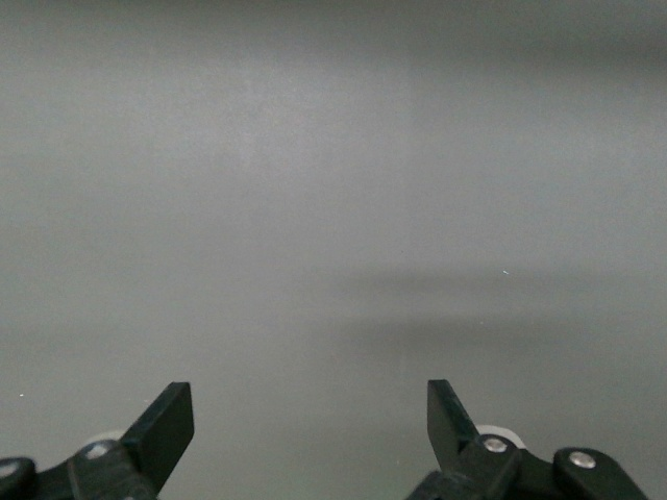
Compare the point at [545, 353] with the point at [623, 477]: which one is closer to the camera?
the point at [623, 477]
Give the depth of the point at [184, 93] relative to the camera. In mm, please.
523 mm
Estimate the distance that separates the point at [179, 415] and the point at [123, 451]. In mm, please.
34 mm
